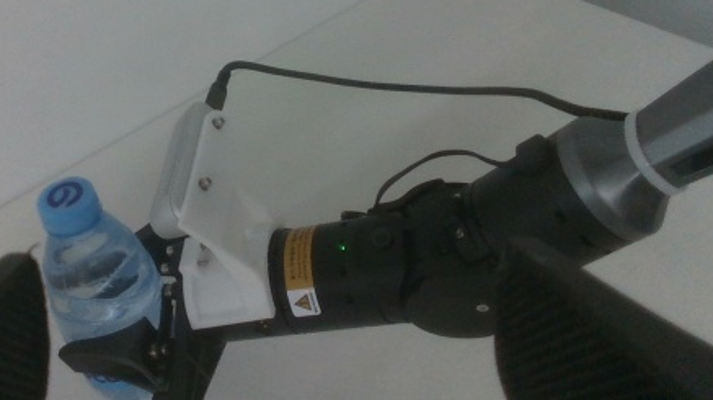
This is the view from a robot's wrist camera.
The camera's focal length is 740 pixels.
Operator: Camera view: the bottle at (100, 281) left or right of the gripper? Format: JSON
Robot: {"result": "left"}
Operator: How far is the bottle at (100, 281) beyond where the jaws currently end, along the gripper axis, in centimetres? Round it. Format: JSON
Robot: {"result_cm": 23}
